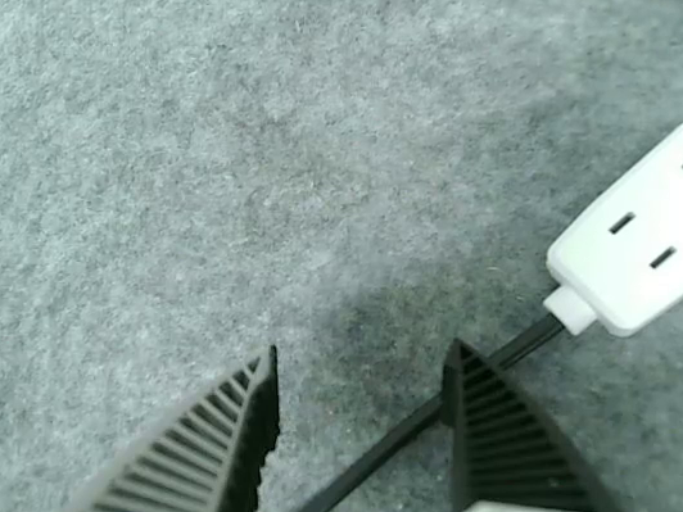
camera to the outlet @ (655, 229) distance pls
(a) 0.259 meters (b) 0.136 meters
b
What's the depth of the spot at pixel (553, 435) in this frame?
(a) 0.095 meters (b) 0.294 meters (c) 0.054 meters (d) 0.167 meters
a
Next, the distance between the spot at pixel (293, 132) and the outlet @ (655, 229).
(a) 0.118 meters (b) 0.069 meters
a
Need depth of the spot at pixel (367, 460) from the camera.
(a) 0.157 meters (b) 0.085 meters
a
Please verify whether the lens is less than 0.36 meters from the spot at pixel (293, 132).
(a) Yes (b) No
a
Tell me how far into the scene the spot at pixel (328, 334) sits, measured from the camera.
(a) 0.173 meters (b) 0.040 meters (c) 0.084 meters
a
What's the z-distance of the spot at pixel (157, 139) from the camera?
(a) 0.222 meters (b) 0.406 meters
a
